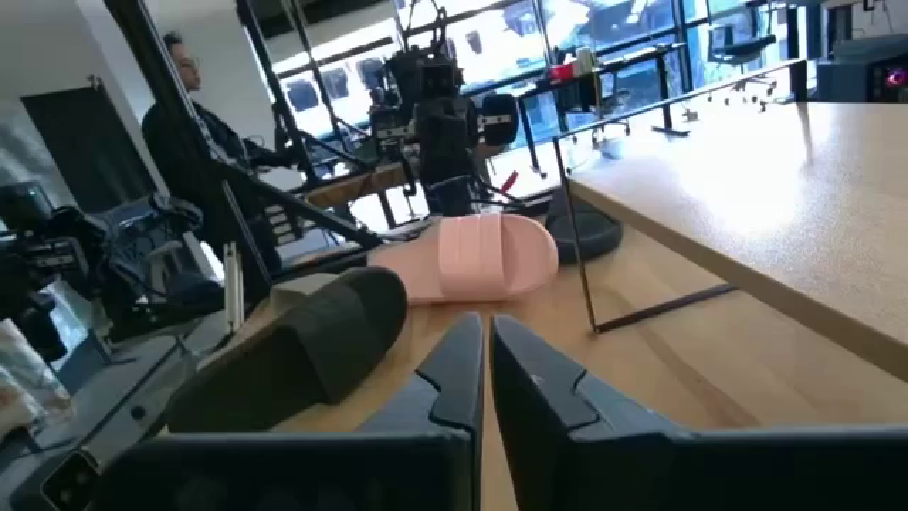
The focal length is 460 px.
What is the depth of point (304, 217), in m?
0.742
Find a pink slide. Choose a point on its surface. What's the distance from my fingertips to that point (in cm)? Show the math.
Where the fingertips would meet: pixel (497, 334), depth ≈ 10.9 cm
Pink slide: pixel (480, 257), depth ≈ 49.9 cm
Ahead = object depth - fingertip depth = 49.9 - 10.9 = 39.0 cm
Right of the fingertips ≈ 2.0 cm
Down from the fingertips ≈ -1.6 cm
Total distance = sqrt(ahead^2 + right^2 + down^2) = sqrt(39.0^2 + 2.0^2 + (-1.6)^2) = 39.1 cm
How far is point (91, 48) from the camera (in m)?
2.865
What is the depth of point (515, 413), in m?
0.084
